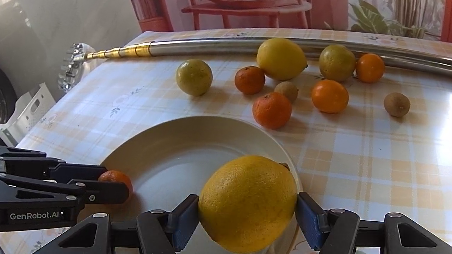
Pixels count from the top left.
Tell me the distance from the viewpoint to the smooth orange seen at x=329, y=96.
26.4 centimetres.
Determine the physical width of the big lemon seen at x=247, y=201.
Somewhere near 4.4 centimetres.
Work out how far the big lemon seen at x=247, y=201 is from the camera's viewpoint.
Maybe 11.7 centimetres.
